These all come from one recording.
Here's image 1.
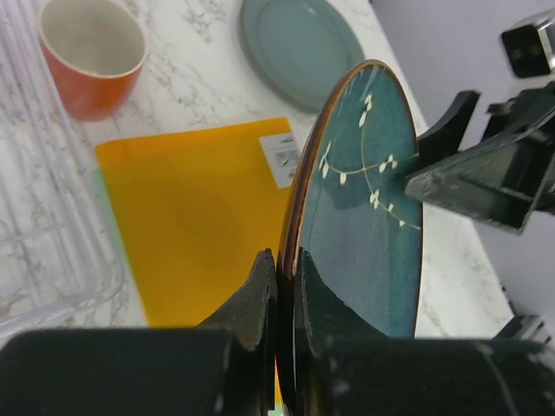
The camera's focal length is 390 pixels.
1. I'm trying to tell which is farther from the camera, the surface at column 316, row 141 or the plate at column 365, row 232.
The plate at column 365, row 232.
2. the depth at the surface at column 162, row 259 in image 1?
394 mm.
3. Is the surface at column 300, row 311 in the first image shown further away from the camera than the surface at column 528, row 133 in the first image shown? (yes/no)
No.
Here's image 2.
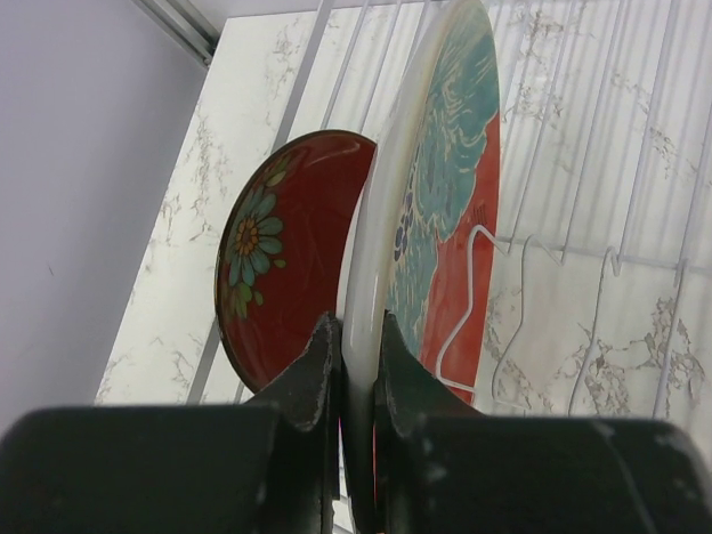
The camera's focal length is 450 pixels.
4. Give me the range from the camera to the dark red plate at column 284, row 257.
233 mm.
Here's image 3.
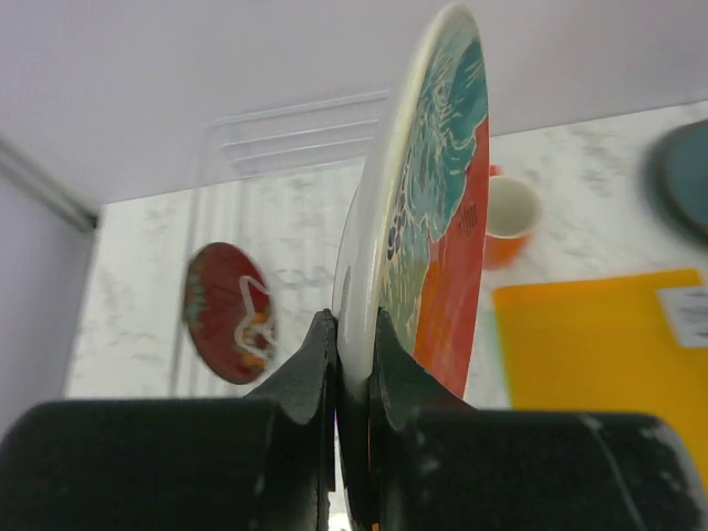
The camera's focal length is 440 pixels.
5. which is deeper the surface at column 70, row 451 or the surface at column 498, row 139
The surface at column 498, row 139.
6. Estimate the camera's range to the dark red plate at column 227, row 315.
475 mm.
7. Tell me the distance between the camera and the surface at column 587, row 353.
480 mm.
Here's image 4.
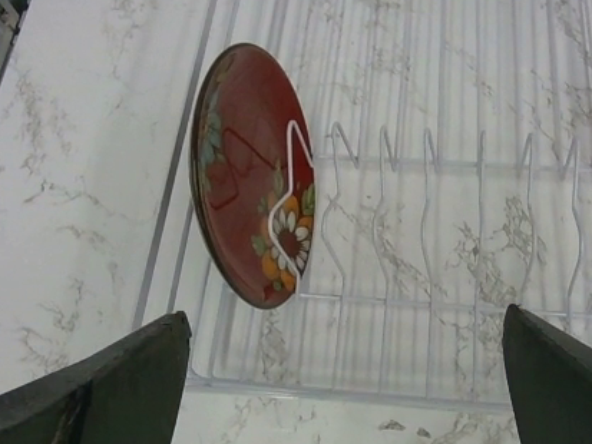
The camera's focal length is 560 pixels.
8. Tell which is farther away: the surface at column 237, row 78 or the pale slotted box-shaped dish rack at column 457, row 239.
The pale slotted box-shaped dish rack at column 457, row 239.
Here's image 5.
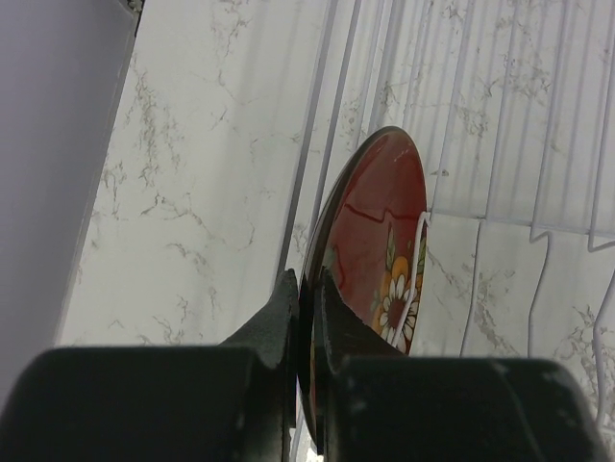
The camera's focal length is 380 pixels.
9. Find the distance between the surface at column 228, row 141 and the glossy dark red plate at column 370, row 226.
173 mm.
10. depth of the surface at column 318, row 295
112 mm.
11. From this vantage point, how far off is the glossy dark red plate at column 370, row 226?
190 mm.
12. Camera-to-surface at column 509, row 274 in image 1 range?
721 mm.
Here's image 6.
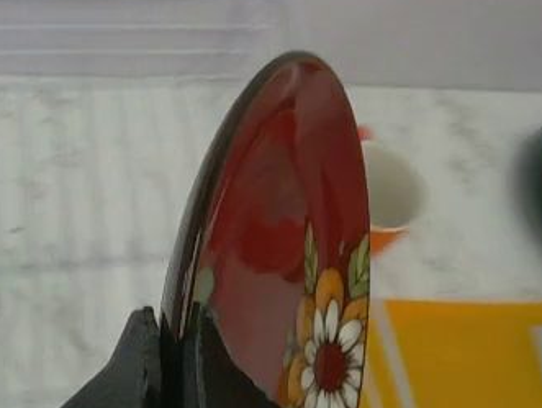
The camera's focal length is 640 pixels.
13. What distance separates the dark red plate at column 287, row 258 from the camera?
205 mm.
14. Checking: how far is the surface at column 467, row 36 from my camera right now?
666 mm.
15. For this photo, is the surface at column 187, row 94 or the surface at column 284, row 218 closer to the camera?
The surface at column 284, row 218.
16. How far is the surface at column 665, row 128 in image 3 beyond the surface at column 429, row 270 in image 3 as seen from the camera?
394 mm.
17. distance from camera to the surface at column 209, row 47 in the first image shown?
502 mm.
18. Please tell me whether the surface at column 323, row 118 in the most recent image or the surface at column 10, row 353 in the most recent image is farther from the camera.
The surface at column 10, row 353 in the most recent image.
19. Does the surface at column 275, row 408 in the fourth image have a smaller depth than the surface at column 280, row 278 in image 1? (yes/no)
No.
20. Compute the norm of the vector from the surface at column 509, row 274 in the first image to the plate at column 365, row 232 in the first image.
661 mm.
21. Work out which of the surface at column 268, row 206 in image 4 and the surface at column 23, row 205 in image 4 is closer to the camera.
The surface at column 268, row 206 in image 4.
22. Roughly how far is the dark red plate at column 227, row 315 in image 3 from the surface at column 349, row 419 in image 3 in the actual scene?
403 mm.
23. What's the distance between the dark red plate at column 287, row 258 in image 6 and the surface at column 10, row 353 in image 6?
349 mm.
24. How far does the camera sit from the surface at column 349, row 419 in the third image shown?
99 mm.
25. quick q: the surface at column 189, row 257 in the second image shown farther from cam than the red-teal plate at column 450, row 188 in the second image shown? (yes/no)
Yes.
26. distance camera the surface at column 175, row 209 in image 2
437 mm.
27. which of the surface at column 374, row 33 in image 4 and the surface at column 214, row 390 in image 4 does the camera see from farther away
The surface at column 374, row 33 in image 4.
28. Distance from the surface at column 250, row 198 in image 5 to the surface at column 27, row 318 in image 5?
252 mm.
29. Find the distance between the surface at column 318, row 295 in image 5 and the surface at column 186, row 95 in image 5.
279 mm.
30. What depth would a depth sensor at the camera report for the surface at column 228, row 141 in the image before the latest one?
313 mm.
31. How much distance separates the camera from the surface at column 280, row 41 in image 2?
438 mm.
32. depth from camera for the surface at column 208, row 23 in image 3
453 mm.
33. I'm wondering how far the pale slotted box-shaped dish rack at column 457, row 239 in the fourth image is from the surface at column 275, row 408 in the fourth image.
177 mm.
